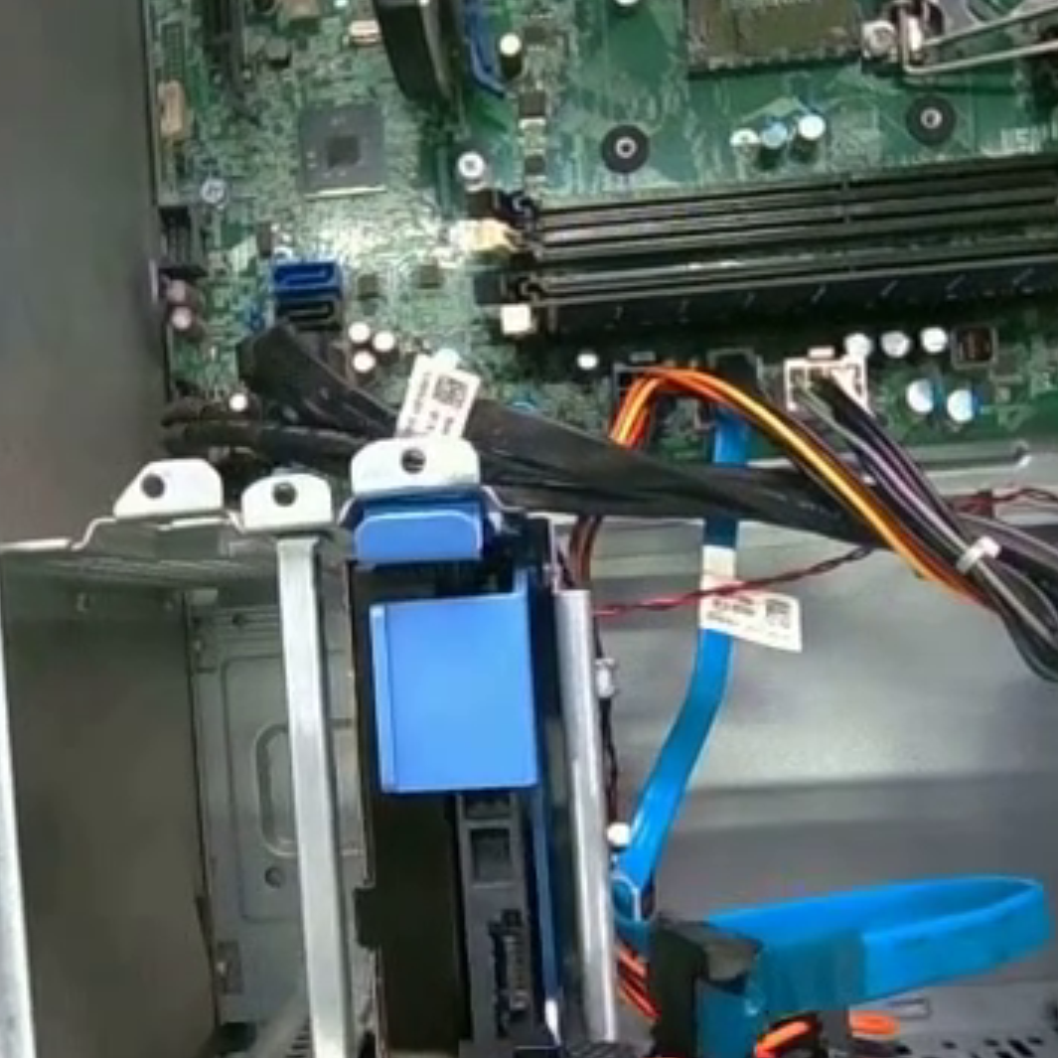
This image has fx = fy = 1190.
**Which vertical edge of the frame is the closest one to the green circuit board at column 254, row 180, right or left?
(1) left (2) right**
1

**Which way, right or left, is the wrong direction to pan the camera to centre the green circuit board at column 254, row 180?
(1) right (2) left**
1

